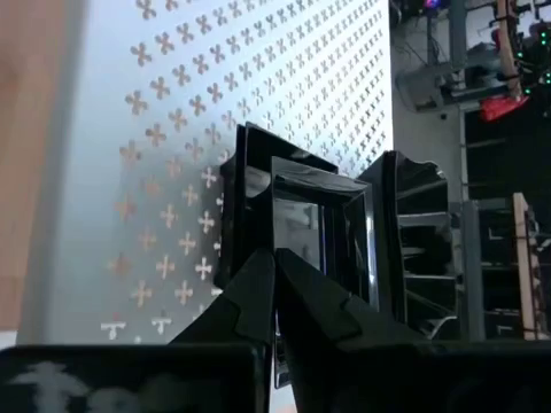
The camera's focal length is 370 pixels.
> Looking at this photo, is the small square plate near x=323, y=248 farther from the camera than point x=145, y=388? Reply YES or NO.
YES
> Tell me the distance between the camera and point x=1, y=126.
Approx. 20.3 cm
> Compared with point x=154, y=92, is point x=84, y=336 farther from the camera? Reply YES or NO.
NO
> Tell me the distance from the viewpoint to point x=348, y=147.
Approx. 21.5 cm
> Of point x=183, y=216 and point x=310, y=367, which sits deeper in the scene?
Point x=183, y=216
